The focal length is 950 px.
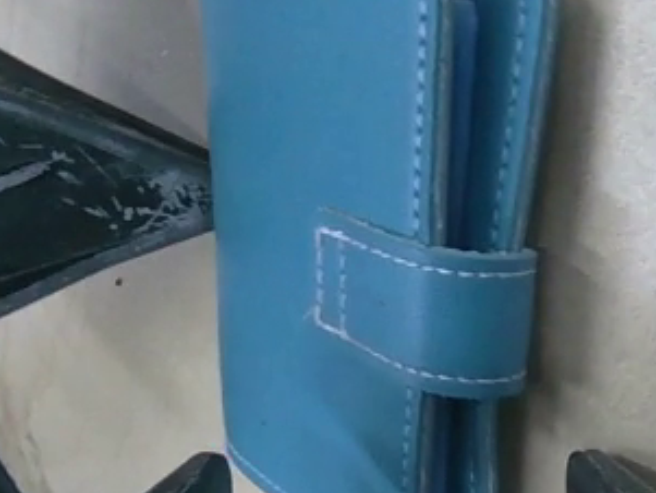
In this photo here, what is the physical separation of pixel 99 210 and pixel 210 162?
2.4 centimetres

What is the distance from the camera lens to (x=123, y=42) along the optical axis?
9.37 inches

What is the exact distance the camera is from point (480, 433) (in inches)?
5.77

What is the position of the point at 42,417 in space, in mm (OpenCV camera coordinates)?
(-102, 62, 345)

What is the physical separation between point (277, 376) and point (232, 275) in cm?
2.3

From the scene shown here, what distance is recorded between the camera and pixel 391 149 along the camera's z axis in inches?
5.44

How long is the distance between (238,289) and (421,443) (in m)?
0.06

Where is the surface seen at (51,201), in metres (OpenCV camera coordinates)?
(-0.054, -0.008, 0.193)

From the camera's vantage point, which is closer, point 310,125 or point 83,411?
point 310,125

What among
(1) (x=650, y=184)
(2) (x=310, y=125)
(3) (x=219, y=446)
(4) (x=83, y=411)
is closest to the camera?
(1) (x=650, y=184)

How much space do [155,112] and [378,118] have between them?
0.343 ft

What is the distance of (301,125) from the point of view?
158 mm

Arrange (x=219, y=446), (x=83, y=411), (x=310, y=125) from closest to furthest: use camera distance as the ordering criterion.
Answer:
(x=310, y=125) < (x=219, y=446) < (x=83, y=411)

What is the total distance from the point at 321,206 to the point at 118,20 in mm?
105

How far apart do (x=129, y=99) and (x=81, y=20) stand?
27mm

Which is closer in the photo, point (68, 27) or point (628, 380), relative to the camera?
point (628, 380)

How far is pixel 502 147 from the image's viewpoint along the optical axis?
13.4 centimetres

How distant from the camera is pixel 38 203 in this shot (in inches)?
7.59

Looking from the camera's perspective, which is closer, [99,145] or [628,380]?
[628,380]

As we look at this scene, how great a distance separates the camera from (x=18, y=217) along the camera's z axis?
19.3 cm

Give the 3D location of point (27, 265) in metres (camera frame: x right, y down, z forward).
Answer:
(-0.060, 0.004, 0.196)

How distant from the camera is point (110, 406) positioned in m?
0.29

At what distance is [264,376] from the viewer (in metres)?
0.18
